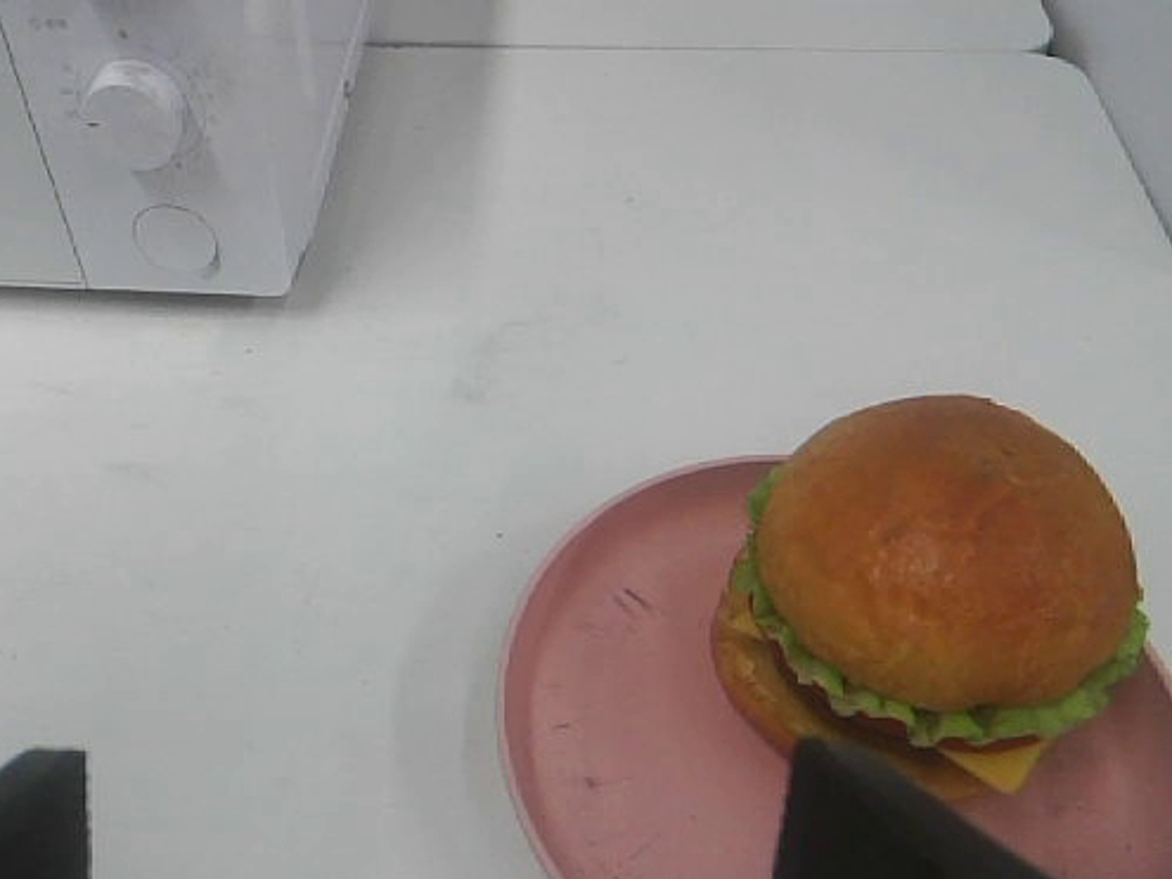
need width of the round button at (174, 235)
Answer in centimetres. 3.5 cm
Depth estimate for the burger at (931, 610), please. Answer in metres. 0.316 m
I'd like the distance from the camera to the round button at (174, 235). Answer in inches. 19.6 in
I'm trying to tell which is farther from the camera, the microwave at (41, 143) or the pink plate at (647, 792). the microwave
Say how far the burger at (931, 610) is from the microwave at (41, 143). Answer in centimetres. 36.9 cm
